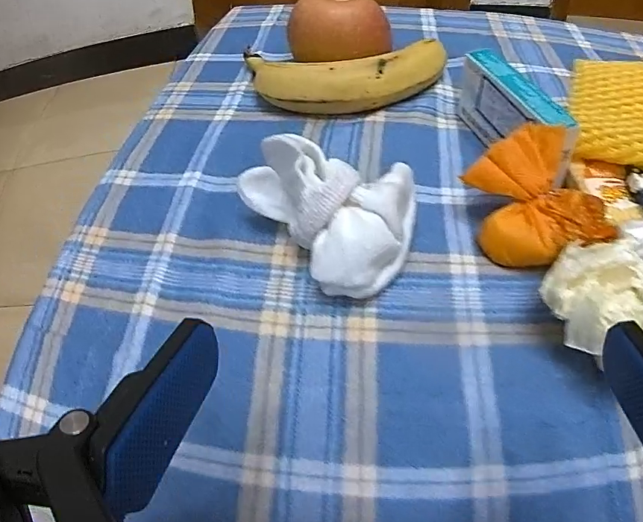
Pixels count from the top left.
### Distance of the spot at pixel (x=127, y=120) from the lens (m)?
1.33 metres

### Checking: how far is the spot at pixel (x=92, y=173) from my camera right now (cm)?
119 centimetres

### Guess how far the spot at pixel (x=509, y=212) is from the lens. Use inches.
8 inches

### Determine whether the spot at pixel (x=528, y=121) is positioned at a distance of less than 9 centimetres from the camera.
No

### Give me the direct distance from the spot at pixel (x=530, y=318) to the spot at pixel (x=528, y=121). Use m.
0.10 metres

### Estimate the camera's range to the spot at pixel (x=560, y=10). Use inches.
56 inches

